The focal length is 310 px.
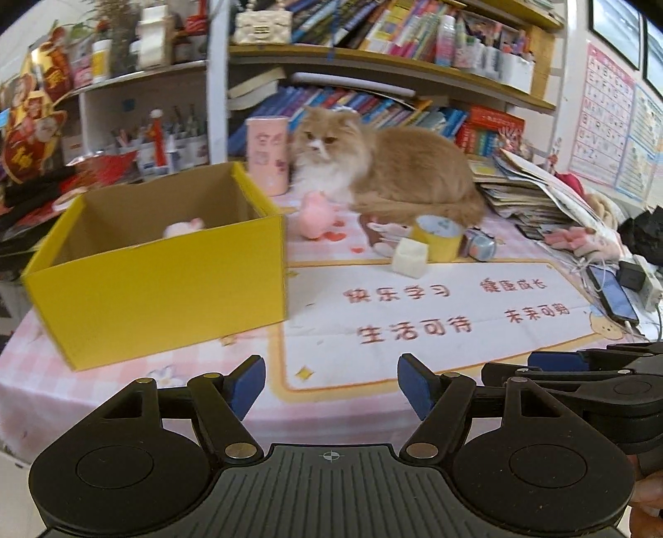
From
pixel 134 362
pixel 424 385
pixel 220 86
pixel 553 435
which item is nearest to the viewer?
pixel 553 435

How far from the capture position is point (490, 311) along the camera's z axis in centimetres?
35.4

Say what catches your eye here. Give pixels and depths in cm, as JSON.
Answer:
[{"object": "yellow box", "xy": [166, 286], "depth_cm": 22.7}]

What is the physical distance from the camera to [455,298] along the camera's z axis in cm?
37.1

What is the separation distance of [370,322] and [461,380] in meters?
0.23

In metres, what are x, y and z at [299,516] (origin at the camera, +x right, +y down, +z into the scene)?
(-0.006, 0.040, 0.042)

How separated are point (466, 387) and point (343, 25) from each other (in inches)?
31.44

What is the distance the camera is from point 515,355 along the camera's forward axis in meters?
0.29

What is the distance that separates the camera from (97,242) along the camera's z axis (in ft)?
1.13

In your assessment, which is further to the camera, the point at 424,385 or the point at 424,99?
the point at 424,99

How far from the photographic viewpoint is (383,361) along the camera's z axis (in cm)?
28.3

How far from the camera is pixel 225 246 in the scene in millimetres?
234

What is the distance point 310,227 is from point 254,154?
240mm

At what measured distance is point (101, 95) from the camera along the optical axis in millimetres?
572

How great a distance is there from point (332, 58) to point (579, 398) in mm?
737

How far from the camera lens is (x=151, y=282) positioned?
8.59 inches

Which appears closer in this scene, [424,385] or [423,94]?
[424,385]

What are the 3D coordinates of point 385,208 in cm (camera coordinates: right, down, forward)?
(9.4, -14.1, 54.8)
